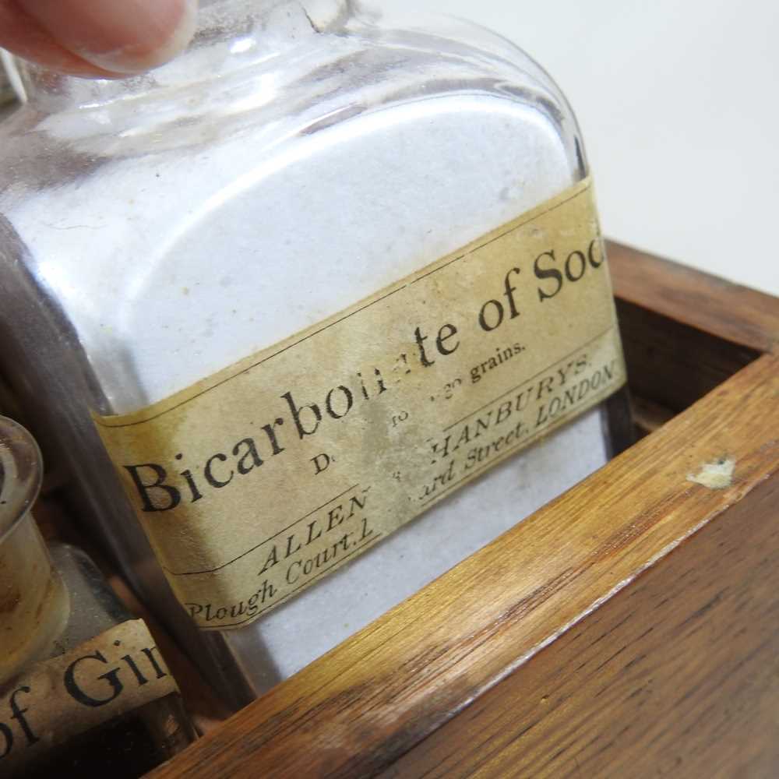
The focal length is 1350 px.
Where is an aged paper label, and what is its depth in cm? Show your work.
Pixel: (372, 414)
Endpoints: (154, 547), (606, 270)
Size in pixels = sqrt((606 - 154)^2 + (547 - 270)^2) = 530 px
Physical size: about 4.4 cm
Depth = focal length * physical size / size in pixels = 1350 * 4.4 / 530 = 11.2 cm
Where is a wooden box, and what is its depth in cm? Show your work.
Pixel: (583, 594)
Endpoints: (157, 777), (774, 421)
Size in pixels = sqrt((774 - 157)^2 + (777 - 421)^2) = 712 px
Physical size: about 5.8 cm
Depth = focal length * physical size / size in pixels = 1350 * 5.8 / 712 = 11.0 cm
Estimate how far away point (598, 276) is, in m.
0.124
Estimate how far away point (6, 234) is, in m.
0.103
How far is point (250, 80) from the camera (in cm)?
10.8
